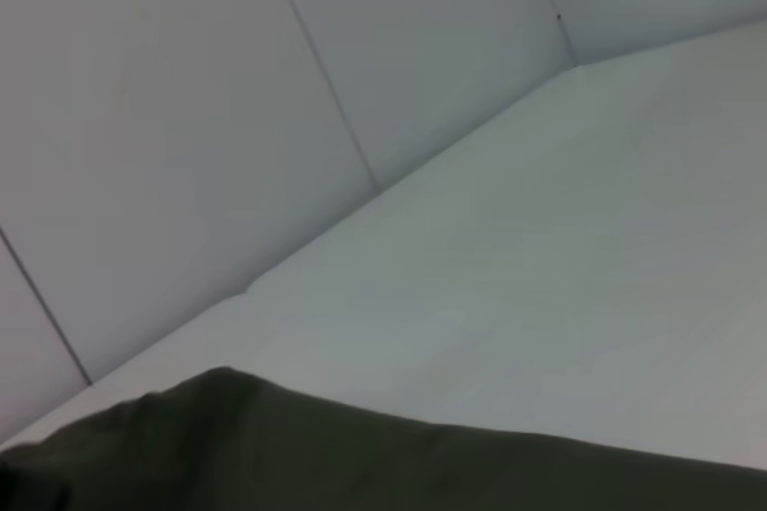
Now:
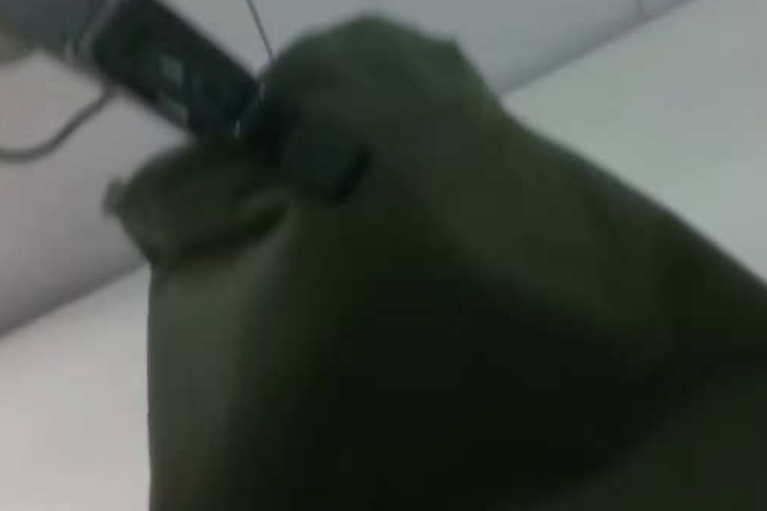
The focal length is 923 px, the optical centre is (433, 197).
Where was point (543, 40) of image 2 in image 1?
[291, 221]
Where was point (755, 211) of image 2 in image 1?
[449, 356]
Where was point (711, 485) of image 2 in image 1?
out of view
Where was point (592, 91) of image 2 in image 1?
[334, 263]
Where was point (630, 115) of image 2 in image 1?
[363, 282]
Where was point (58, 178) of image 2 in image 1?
out of view
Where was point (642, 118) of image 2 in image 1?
[373, 284]
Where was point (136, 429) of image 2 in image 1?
out of view
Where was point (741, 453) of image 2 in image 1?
out of view
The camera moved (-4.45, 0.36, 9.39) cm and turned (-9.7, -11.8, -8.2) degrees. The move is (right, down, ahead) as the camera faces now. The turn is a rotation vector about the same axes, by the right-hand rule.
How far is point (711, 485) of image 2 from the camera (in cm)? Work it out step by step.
In image 1: out of view, so can't triangulate
Estimated depth ≈ 30.6 cm
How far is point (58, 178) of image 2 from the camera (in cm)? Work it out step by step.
In image 1: out of view, so can't triangulate
Estimated depth ≈ 73.9 cm
